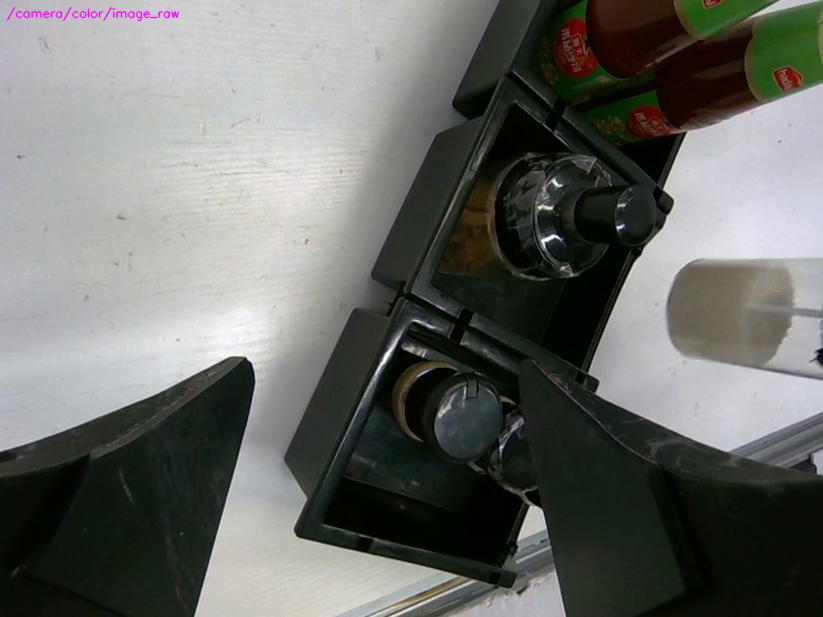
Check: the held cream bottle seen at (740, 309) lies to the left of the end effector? No.
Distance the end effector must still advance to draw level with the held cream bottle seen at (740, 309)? Looks like 95 mm.
